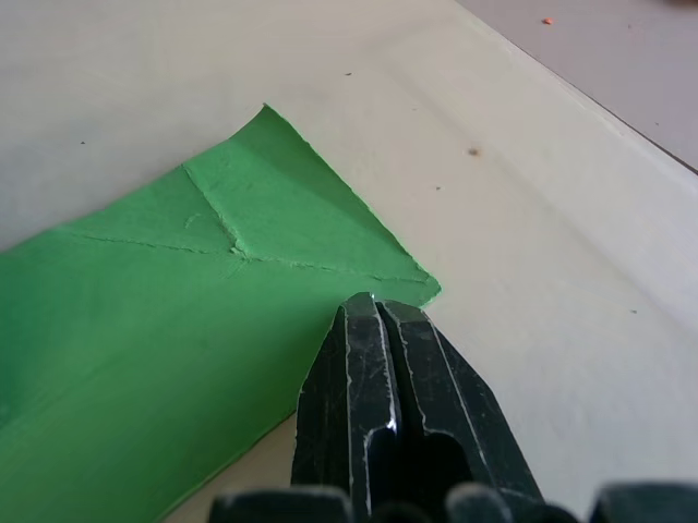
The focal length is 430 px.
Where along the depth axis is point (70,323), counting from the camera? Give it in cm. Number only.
10.0
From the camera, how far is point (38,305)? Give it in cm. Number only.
10.1
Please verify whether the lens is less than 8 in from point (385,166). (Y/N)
Y
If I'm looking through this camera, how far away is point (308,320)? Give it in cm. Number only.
10.4
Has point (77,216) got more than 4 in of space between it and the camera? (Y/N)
Y
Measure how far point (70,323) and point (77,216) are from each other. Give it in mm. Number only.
36
